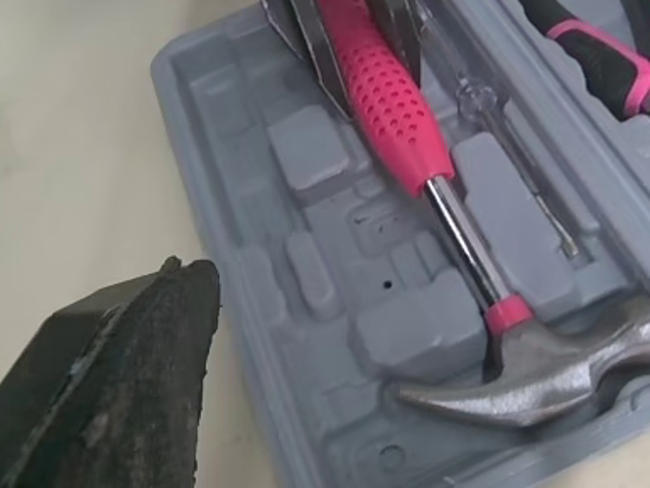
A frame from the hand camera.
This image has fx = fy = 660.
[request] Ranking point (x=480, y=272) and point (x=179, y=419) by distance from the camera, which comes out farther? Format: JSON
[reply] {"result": "point (x=480, y=272)"}
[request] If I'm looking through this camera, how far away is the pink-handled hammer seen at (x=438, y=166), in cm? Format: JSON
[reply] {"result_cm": 20.0}
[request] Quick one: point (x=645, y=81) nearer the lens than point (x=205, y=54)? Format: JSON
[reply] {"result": true}
